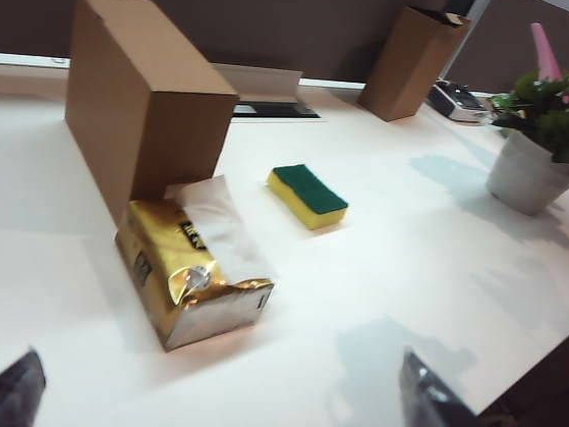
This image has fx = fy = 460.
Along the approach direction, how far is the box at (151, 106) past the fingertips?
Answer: around 323 mm
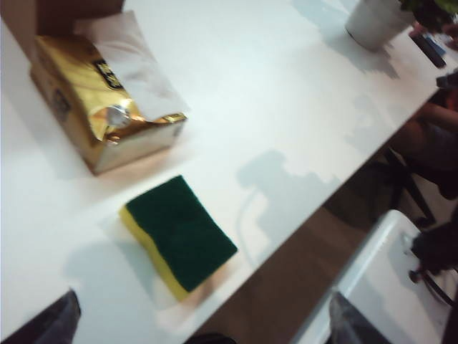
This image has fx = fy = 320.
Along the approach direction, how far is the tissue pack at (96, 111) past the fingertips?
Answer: around 225 mm
